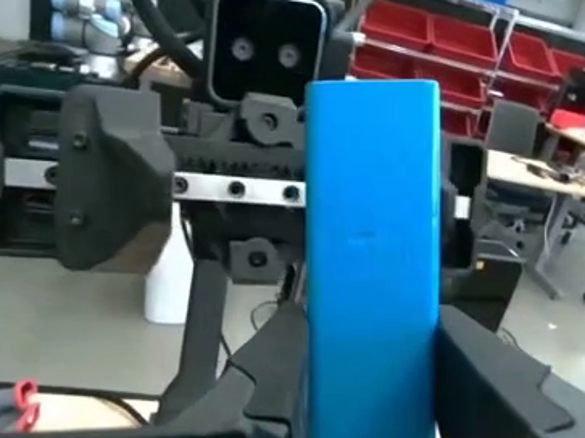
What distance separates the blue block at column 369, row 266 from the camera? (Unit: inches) 3.8 inches.
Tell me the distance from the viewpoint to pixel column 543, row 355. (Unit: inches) 106.8 inches.
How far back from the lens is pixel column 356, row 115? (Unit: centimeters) 9.6 centimeters.
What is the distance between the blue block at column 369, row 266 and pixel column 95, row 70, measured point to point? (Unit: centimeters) 248.3 centimeters.
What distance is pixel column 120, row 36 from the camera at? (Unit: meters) 2.422 meters.
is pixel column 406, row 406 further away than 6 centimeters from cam Yes.
